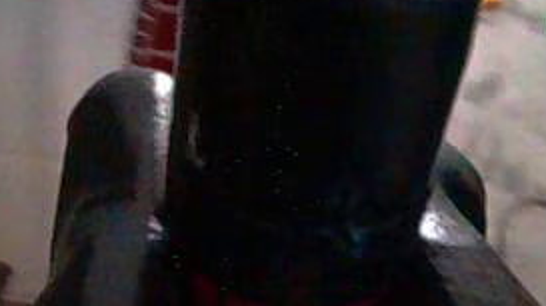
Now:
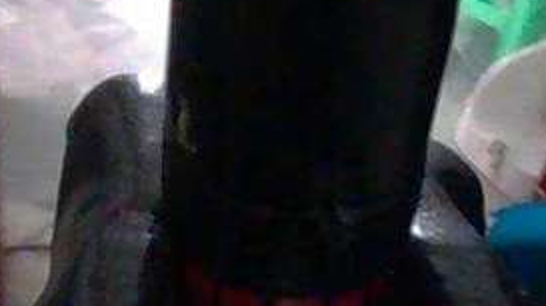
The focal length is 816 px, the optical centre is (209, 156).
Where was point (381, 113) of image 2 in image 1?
on the gripper
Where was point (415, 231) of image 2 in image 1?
on the gripper
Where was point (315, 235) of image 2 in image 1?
on the gripper
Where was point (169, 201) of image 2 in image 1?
on the gripper
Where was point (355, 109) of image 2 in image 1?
on the gripper
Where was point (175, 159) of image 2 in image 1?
on the gripper
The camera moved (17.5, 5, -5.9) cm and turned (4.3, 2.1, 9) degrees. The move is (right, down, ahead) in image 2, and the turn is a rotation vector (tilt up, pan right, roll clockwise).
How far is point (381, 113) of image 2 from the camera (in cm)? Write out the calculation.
Match in image 1: it moves with the camera, so can't triangulate
Depth ≈ 6.4 cm
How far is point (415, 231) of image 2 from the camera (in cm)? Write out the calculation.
Match in image 1: it moves with the camera, so can't triangulate
Depth ≈ 7.5 cm
